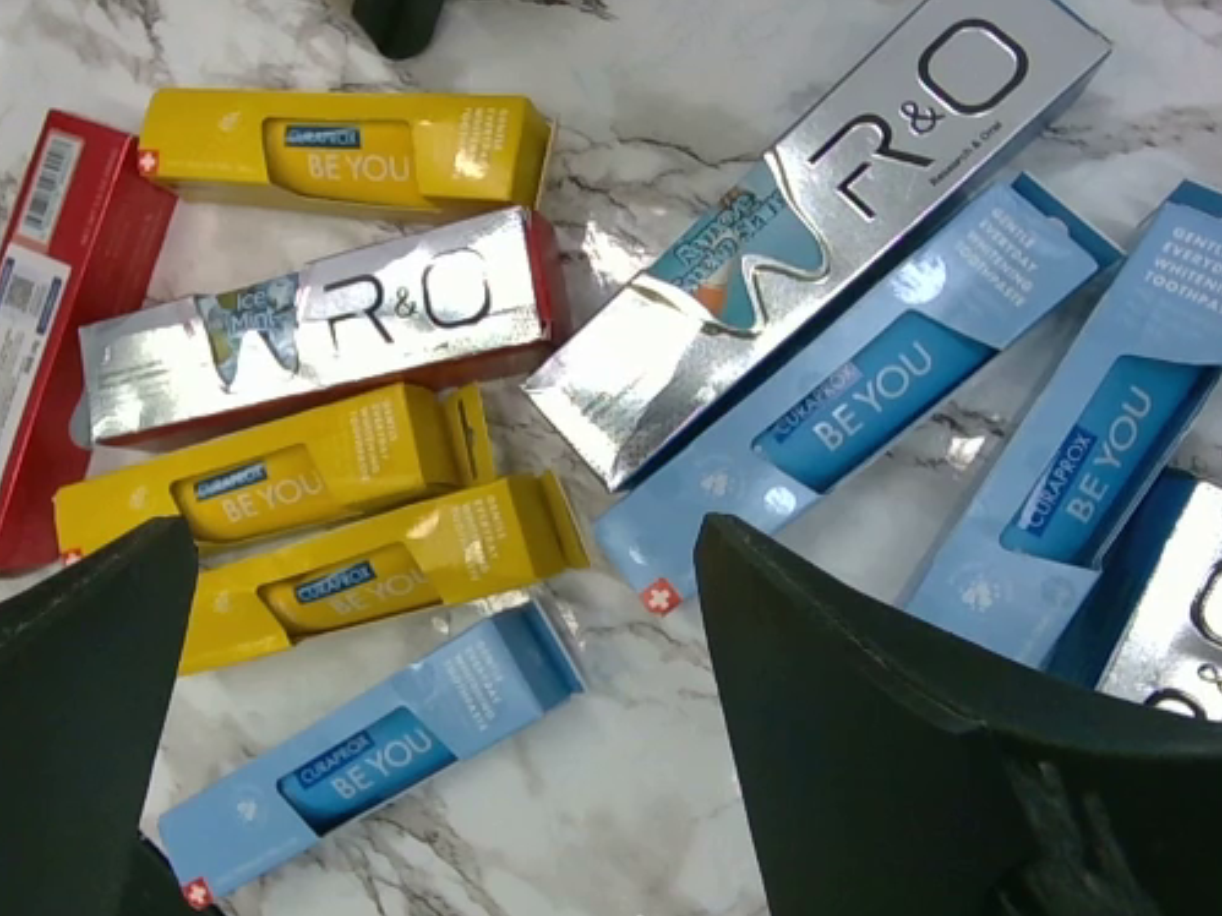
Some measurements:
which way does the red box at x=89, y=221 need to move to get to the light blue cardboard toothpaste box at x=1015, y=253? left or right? Right
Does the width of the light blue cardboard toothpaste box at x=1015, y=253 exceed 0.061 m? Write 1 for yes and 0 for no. 0
